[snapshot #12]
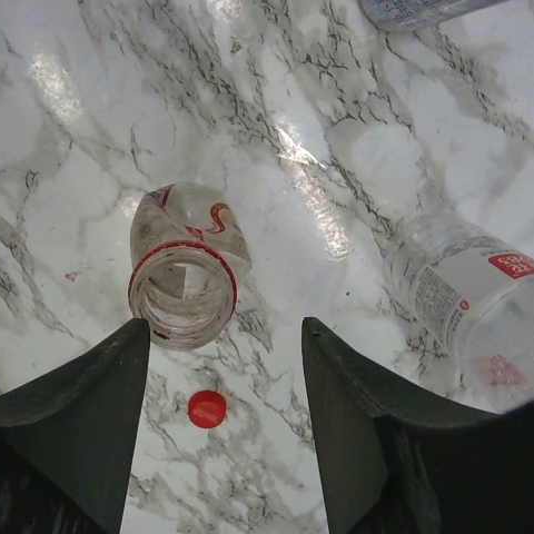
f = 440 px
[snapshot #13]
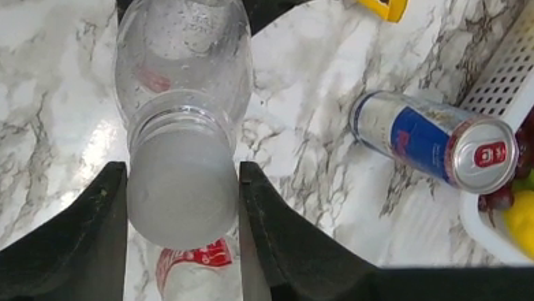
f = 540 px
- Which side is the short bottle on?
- Left
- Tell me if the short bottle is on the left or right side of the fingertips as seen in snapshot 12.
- Right
